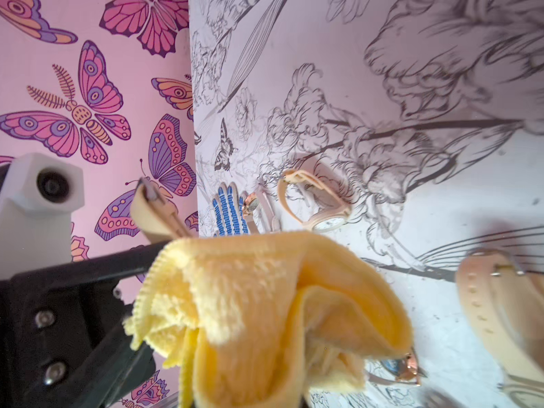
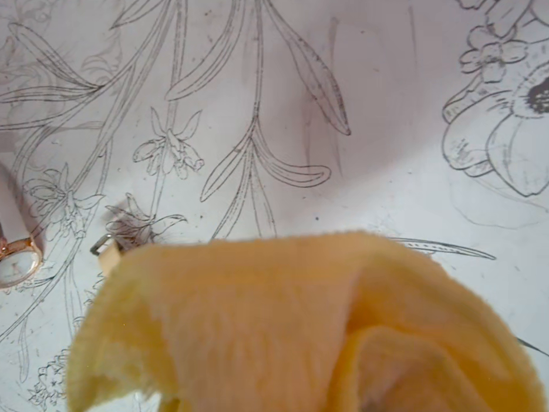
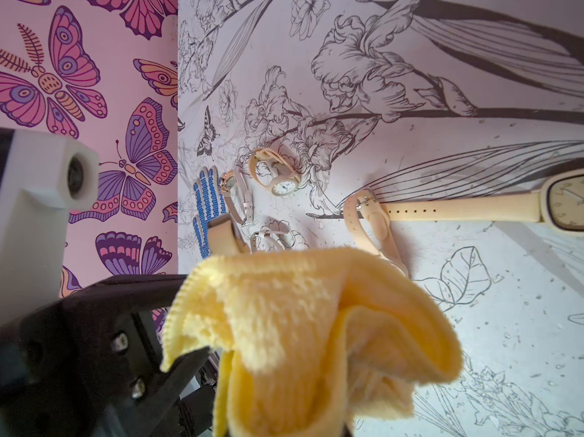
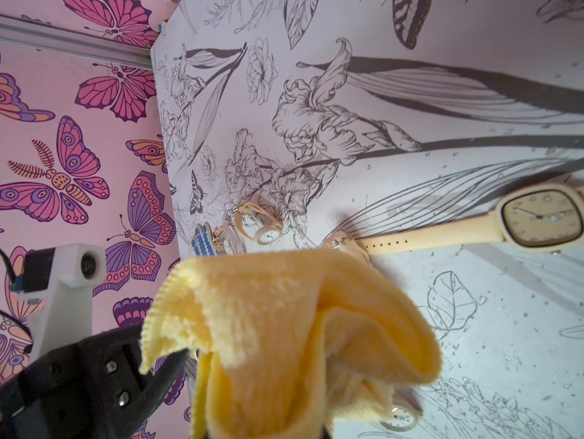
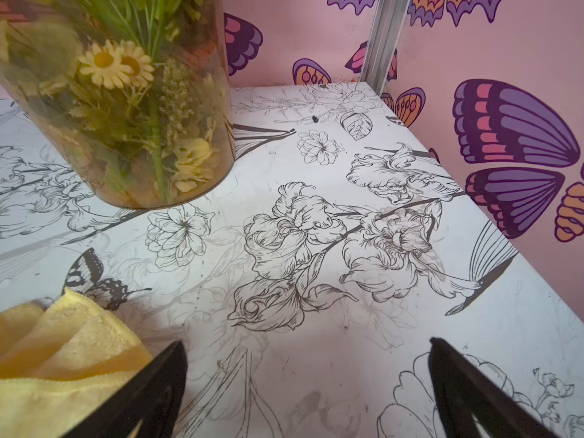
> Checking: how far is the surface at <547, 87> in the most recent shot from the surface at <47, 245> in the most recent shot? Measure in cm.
44.5 centimeters.
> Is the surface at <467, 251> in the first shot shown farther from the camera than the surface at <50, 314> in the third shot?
Yes.
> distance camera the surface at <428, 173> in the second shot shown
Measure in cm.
19.0 centimeters.
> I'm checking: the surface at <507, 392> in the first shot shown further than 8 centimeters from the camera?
Yes.
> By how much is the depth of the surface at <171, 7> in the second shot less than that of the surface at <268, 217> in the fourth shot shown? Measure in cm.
12.8 centimeters.
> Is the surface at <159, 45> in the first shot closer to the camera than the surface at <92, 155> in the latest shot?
No.
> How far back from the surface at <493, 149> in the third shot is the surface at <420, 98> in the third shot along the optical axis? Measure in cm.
2.7 centimeters.
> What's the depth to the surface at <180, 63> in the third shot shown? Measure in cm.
48.6 centimeters.
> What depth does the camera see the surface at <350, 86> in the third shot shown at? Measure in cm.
23.0 centimeters.
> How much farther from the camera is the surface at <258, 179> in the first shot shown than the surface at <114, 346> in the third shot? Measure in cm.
20.3 centimeters.
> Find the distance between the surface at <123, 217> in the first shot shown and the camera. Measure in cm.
49.1 centimeters.
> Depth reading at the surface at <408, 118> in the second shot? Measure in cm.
18.6 centimeters.
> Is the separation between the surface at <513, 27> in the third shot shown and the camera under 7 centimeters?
No.
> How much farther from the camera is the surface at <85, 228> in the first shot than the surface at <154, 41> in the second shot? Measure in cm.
25.0 centimeters.
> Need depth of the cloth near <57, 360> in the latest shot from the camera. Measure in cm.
13.5 centimeters.
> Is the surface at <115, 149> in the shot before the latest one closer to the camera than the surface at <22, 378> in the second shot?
No.
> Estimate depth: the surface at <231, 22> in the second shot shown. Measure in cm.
19.0 centimeters.
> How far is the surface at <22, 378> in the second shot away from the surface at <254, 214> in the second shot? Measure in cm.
19.8 centimeters.
